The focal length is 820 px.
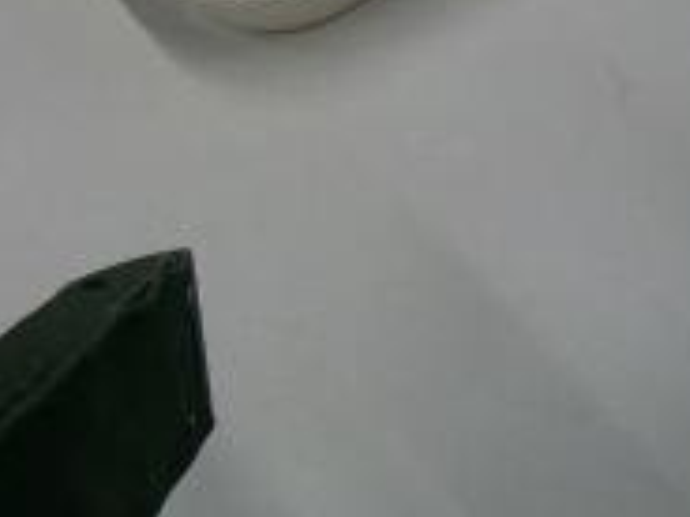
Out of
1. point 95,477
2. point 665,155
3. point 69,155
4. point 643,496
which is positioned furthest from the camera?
point 69,155

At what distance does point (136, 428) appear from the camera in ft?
0.276

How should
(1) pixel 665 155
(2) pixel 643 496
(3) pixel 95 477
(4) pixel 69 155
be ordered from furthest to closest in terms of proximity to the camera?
(4) pixel 69 155
(1) pixel 665 155
(2) pixel 643 496
(3) pixel 95 477

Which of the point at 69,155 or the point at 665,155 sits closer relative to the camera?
the point at 665,155

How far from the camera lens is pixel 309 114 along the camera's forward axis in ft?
0.546

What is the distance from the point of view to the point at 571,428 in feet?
0.424

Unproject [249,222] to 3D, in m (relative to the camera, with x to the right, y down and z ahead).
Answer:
(-0.017, -0.007, 0.158)

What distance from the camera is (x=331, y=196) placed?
0.515ft

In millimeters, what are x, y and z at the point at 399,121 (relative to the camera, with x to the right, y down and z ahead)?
(11, -27, 162)

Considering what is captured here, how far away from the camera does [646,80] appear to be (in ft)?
0.509

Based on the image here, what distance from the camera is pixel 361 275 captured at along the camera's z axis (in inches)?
5.85

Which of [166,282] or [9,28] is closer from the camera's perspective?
[166,282]

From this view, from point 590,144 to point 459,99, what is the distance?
0.092 feet

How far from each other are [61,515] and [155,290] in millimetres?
23

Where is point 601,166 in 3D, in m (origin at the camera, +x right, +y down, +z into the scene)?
(0.049, -0.017, 0.149)

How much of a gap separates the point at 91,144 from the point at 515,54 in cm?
8.6

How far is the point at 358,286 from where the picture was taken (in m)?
0.148

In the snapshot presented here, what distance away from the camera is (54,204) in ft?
0.549

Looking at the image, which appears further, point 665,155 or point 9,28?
point 9,28

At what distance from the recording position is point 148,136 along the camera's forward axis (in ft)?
0.560

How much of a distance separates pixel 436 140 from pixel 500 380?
0.163 ft

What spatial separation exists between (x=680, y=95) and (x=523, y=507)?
0.086 metres

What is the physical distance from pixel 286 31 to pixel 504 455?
0.099 meters
